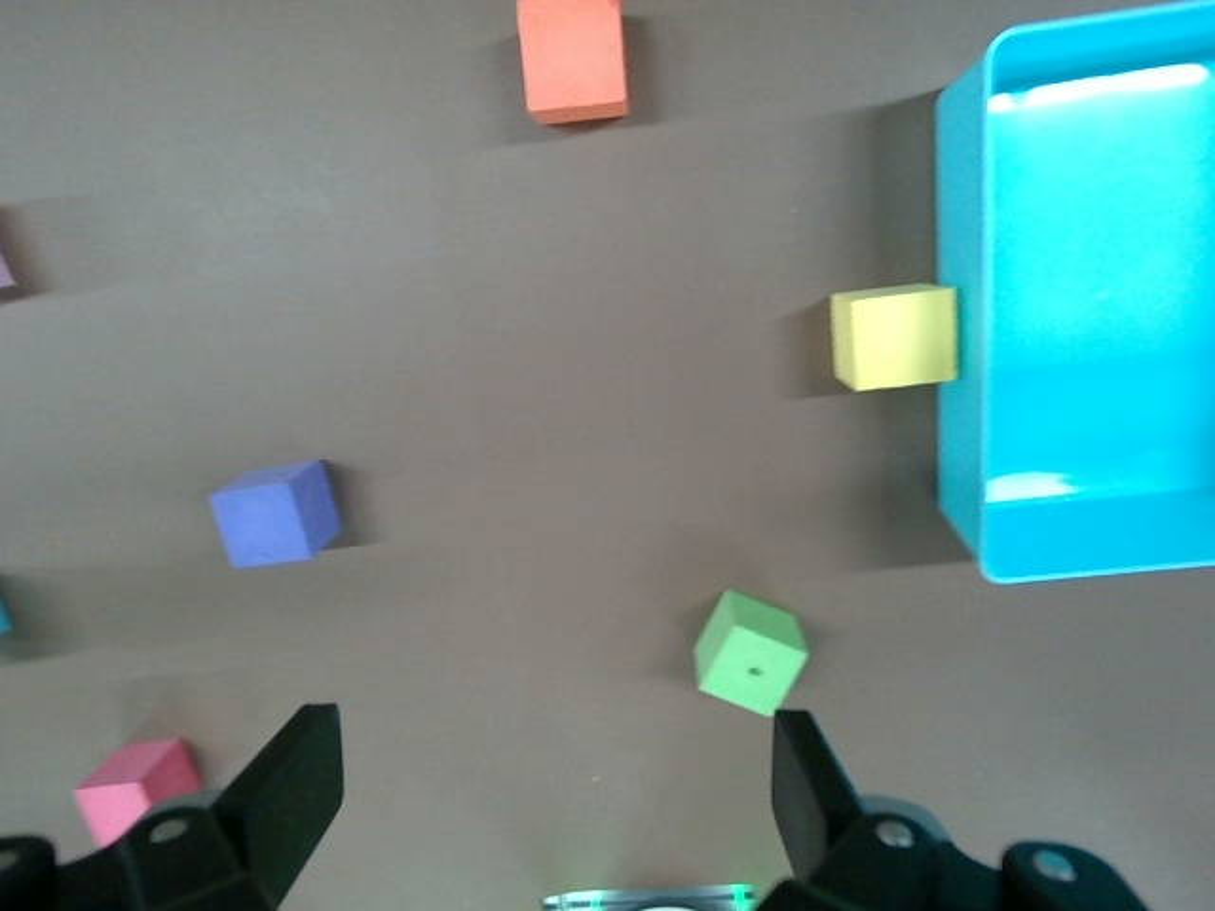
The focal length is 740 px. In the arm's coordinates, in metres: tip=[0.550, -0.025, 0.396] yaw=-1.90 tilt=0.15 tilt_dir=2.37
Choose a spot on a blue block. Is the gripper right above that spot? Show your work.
Blue block: at (276, 513)
Where the gripper would land: (626, 403)
Gap right in the image ~ -0.251 m
Gap up in the image ~ -0.069 m
Image right, in the arm's axes = (cos(yaw), sin(yaw)) = (cos(-1.90), sin(-1.90)) = (-0.323, -0.946)
Image up, in the arm's axes = (-sin(yaw), cos(yaw)) = (0.946, -0.323)
Move = gap right * image right + gap up * image up = -0.251 * (-0.323, -0.946) + (-0.069) * (0.946, -0.323) = (0.016, 0.260) m
Goal = tip + move = (0.550, -0.025) + (0.016, 0.260) = (0.566, 0.235) m
Distance to move = sqrt(0.016**2 + 0.260**2) = 0.260 m
Lined up (within 0.02 m)? 0.260 >= 0.02, so no
